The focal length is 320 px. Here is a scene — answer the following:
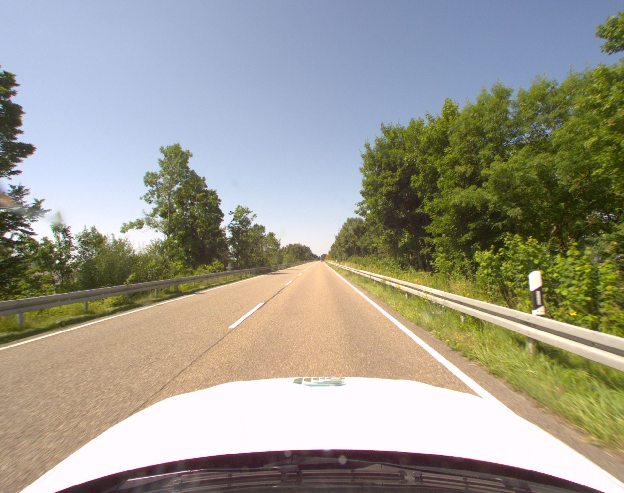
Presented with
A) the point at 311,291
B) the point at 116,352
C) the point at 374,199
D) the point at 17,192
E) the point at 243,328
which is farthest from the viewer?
the point at 374,199

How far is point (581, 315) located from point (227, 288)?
15.3 metres

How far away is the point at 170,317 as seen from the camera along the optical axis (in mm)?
8714

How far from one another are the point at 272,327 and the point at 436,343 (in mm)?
3504

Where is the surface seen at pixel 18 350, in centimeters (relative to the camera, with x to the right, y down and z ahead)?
(-531, 187, 571)

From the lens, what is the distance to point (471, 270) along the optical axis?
10.1 metres

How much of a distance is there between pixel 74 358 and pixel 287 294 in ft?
30.5

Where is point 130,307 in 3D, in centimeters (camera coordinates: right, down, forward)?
(-602, 203, 1050)

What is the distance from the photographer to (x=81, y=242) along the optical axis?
23.1 metres

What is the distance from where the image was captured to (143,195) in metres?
35.7

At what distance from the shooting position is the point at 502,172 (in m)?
12.5

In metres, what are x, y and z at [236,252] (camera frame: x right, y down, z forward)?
(-11.73, 0.93, 48.97)

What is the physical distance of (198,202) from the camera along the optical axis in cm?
4409

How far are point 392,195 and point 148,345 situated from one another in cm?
2312

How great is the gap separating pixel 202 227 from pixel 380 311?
3439 cm

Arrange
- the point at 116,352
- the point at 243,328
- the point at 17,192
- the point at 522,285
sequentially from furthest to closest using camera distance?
the point at 17,192
the point at 522,285
the point at 243,328
the point at 116,352

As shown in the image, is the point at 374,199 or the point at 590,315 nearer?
the point at 590,315

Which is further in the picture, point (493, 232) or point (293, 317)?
point (493, 232)

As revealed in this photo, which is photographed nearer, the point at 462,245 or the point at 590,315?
the point at 590,315

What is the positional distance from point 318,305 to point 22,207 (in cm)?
1670

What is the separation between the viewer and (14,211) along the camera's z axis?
16182 mm

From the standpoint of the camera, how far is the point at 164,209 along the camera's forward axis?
3974 cm

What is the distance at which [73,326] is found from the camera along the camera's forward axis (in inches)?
308
